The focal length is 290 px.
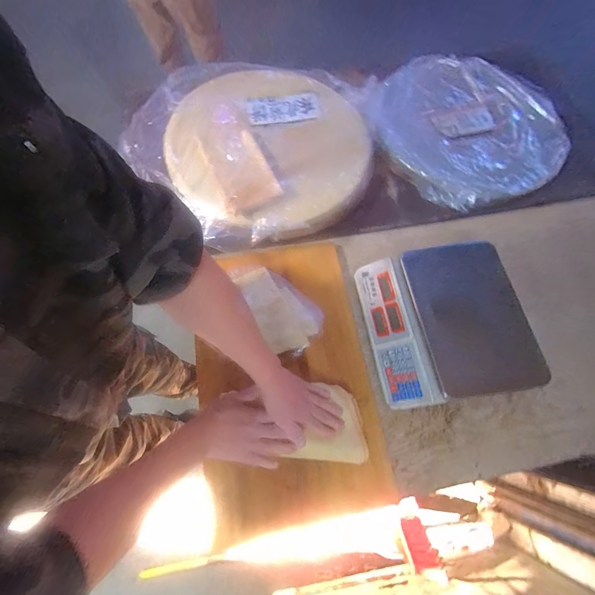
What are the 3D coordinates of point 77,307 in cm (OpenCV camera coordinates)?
(-19.9, 0.9, 26.3)

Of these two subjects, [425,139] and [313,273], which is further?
[425,139]

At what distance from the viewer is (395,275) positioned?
2.173ft

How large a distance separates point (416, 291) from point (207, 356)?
19.02 inches

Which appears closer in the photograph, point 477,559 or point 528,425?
point 528,425

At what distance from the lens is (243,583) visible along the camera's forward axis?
3.996ft

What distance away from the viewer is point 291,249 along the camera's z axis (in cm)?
73.5

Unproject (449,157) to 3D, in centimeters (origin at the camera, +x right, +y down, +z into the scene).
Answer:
(46.6, -42.8, 88.7)

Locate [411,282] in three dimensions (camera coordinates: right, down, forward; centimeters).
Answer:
(25.5, -3.3, 64.8)

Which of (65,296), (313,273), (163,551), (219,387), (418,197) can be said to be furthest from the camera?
(163,551)

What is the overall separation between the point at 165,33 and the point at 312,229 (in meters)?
1.279

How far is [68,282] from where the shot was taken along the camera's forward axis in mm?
245

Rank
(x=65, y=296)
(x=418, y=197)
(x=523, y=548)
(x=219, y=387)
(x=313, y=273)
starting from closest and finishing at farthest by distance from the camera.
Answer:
(x=65, y=296), (x=219, y=387), (x=313, y=273), (x=418, y=197), (x=523, y=548)

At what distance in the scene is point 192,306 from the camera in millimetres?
369

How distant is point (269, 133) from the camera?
2.702 ft

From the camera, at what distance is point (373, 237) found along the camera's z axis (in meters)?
0.784

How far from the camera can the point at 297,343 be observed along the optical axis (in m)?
0.634

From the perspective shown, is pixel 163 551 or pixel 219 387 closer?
pixel 219 387

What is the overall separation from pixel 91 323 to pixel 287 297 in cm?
43.4

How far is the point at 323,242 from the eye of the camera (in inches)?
30.01

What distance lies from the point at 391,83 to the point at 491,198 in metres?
0.502

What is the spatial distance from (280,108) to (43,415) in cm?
90.6

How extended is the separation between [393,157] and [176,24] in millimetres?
1091
